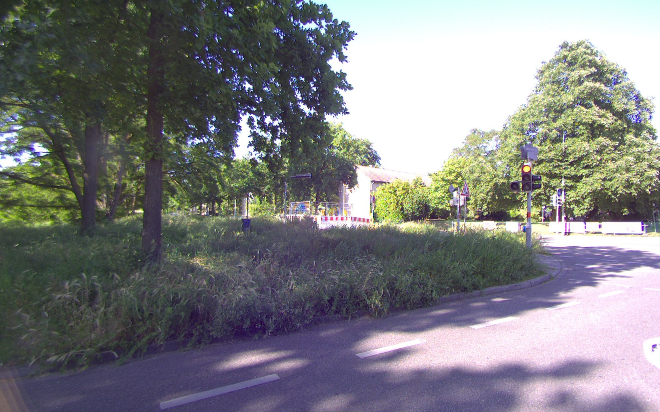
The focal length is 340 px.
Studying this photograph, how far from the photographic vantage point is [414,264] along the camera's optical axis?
657 centimetres

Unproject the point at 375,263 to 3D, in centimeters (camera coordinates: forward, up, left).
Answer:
(653, -103, -82)

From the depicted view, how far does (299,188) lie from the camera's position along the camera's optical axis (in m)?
32.9

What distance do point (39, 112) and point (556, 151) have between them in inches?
1357

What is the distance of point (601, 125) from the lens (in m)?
30.1

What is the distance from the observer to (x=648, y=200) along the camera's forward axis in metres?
27.1

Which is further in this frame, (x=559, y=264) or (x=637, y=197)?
(x=637, y=197)

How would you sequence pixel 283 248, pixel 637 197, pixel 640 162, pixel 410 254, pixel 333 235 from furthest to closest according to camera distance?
1. pixel 637 197
2. pixel 640 162
3. pixel 333 235
4. pixel 410 254
5. pixel 283 248

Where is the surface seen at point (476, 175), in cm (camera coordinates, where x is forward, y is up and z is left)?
(3518, 331, -1501)

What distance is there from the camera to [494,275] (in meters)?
7.31

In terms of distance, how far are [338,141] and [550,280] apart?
25.0m

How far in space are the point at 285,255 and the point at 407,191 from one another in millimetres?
43519

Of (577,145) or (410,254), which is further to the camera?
(577,145)

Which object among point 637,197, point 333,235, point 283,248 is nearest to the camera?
point 283,248

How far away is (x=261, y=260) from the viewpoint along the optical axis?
227 inches

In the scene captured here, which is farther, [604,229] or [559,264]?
[604,229]

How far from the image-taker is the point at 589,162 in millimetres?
26917

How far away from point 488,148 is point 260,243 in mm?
56542

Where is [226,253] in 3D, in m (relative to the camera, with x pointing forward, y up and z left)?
(6.96, -0.89, 2.19)

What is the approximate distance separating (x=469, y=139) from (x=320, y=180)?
107ft

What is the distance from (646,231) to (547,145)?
31.2 feet

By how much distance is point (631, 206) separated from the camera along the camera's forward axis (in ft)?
102

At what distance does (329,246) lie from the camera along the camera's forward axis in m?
8.63
